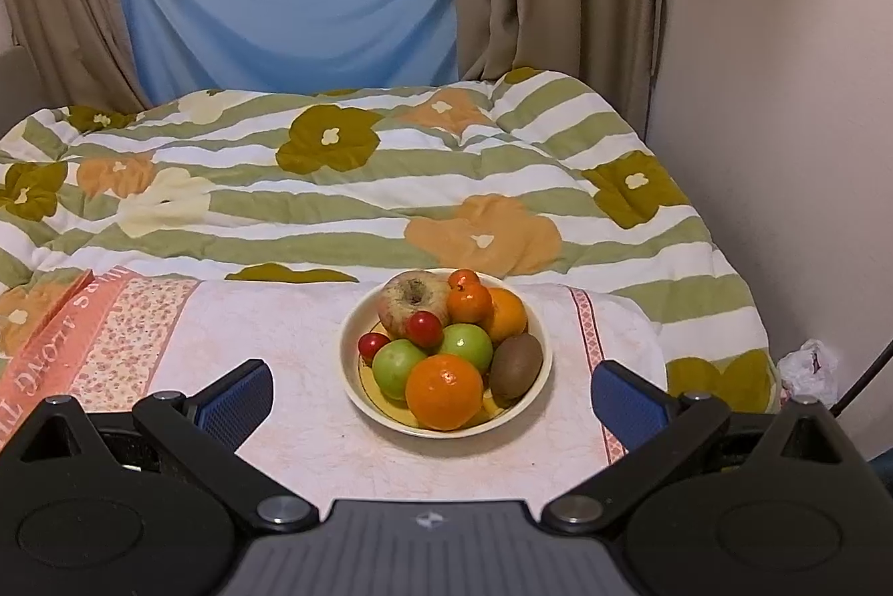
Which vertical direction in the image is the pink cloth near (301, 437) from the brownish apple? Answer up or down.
down
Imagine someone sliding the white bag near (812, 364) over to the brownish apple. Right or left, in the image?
left
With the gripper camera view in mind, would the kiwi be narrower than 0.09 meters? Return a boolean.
true
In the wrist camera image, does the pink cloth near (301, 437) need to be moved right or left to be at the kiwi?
right
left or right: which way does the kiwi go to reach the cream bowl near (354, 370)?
left
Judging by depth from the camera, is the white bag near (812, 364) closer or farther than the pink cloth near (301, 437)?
farther
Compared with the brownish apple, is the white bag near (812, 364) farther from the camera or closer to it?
farther
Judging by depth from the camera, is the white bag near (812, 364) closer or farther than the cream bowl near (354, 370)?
farther
